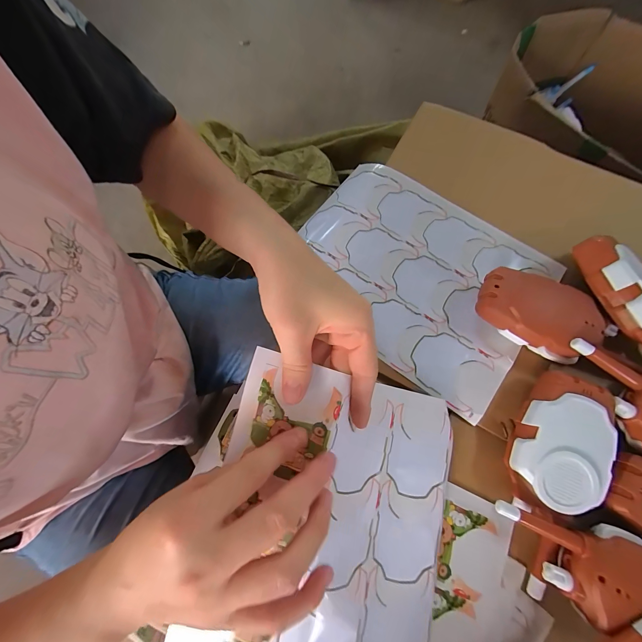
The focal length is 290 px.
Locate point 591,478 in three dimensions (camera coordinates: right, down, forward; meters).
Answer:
(0.204, 0.119, 0.217)

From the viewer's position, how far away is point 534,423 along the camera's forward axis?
0.23m

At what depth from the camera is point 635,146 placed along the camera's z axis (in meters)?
0.63

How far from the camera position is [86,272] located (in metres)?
0.19

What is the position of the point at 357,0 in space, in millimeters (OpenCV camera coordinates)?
(152, -1329, 1191)

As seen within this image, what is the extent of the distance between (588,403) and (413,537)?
6.89 inches

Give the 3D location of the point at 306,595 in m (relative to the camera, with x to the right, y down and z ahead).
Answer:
(-0.008, 0.151, 0.157)

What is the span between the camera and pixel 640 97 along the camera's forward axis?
0.57 m

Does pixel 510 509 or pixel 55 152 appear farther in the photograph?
pixel 510 509

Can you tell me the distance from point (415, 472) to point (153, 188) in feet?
1.10

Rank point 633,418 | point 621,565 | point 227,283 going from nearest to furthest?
point 621,565, point 633,418, point 227,283

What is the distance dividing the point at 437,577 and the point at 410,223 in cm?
32.7

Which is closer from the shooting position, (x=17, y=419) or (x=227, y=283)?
(x=17, y=419)

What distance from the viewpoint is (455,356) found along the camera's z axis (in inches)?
10.98

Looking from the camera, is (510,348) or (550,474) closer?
(550,474)

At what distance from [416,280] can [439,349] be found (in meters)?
0.07

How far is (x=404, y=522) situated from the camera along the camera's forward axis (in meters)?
0.23

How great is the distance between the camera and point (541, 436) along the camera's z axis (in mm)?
226

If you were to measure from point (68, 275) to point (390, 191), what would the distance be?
0.31 meters

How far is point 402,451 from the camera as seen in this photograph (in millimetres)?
235

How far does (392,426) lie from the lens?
9.20 inches

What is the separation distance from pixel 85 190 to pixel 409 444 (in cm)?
30.9

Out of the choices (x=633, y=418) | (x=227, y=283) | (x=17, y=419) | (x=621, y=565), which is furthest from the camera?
(x=227, y=283)
